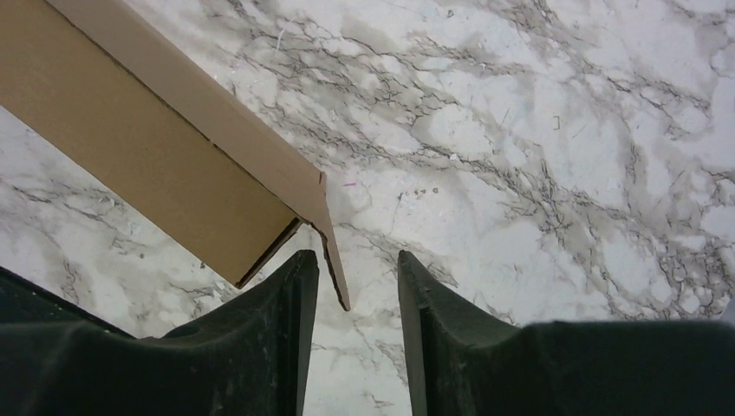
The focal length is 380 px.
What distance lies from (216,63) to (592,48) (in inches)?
14.27

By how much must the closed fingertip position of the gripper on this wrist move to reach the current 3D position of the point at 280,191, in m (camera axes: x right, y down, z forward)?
(-0.036, -0.028, 0.025)

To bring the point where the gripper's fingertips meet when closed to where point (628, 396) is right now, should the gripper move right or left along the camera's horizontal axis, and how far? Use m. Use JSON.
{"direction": "right", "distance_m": 0.026}

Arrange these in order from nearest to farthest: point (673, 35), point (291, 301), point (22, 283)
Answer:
point (291, 301) < point (22, 283) < point (673, 35)

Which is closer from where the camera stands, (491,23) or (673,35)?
(491,23)

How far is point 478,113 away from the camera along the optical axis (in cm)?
36.6

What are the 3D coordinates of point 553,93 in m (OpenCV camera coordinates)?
(0.183, -0.117, 0.373)

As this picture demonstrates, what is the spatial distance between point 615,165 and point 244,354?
1.435 feet

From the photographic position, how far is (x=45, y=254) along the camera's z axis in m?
0.328

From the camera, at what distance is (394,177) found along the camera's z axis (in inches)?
14.25

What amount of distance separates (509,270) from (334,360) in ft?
0.659

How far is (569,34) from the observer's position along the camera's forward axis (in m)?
0.368

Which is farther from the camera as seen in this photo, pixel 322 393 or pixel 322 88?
pixel 322 393

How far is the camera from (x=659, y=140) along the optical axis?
396 mm

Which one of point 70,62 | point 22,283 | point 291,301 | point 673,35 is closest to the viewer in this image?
point 291,301

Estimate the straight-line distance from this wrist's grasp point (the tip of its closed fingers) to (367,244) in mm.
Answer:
218

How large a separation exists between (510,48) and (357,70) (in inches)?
5.97

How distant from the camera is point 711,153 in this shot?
0.407m

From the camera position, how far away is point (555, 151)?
38.1cm

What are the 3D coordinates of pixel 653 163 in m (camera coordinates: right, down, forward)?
(0.304, -0.050, 0.399)

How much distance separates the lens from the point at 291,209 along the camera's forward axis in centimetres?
16.6

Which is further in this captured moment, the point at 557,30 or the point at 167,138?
the point at 557,30

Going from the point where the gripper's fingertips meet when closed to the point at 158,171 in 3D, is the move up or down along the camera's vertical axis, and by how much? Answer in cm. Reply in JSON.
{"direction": "up", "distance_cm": 3.6}

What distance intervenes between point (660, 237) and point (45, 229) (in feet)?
2.003

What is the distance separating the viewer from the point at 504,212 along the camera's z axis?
382mm

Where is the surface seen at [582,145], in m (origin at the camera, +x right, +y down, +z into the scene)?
(0.219, -0.067, 0.385)

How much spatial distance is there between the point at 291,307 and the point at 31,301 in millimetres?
368
